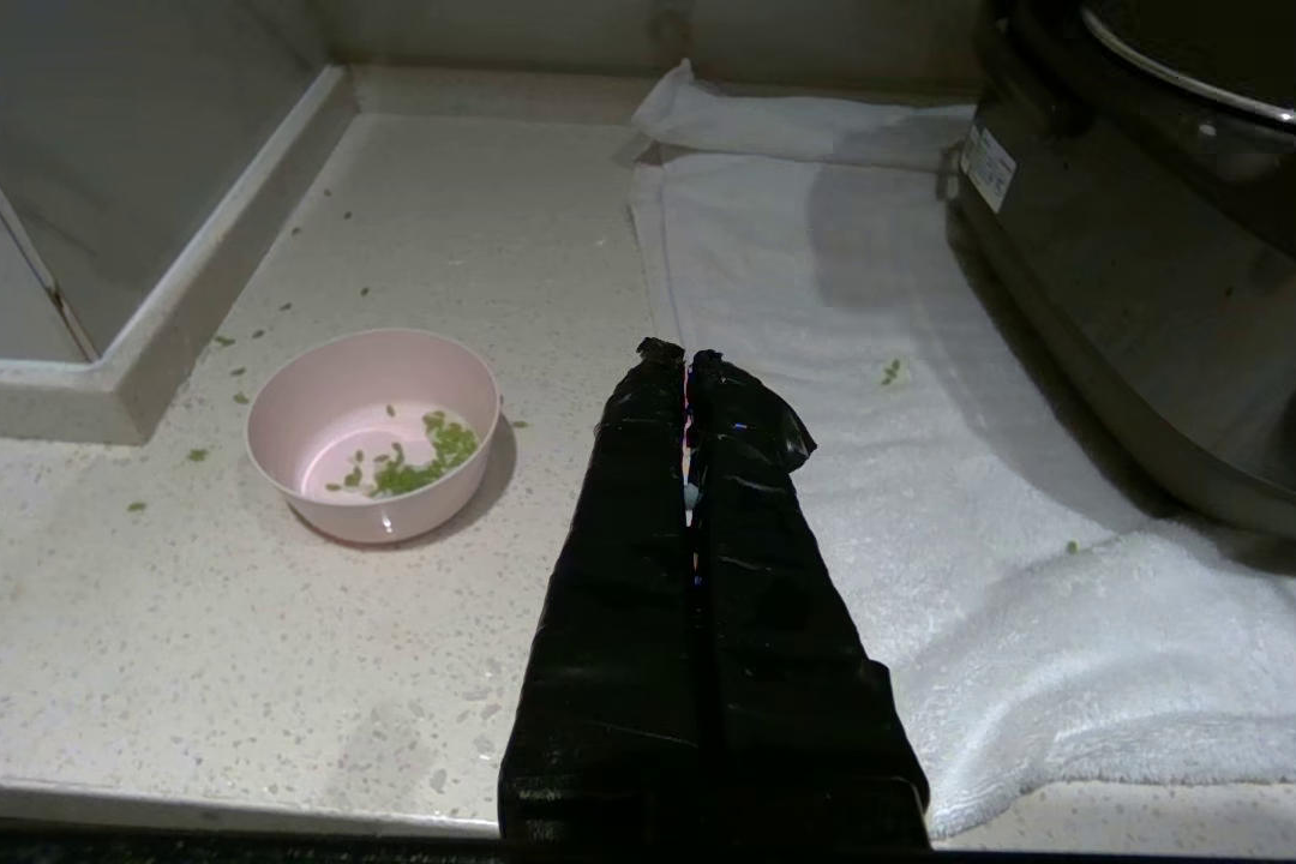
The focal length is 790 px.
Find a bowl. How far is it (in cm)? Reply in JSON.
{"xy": [354, 409], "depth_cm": 42.2}
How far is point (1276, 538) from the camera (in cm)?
37.6
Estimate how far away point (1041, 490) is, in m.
0.400
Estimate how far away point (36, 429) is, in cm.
40.7
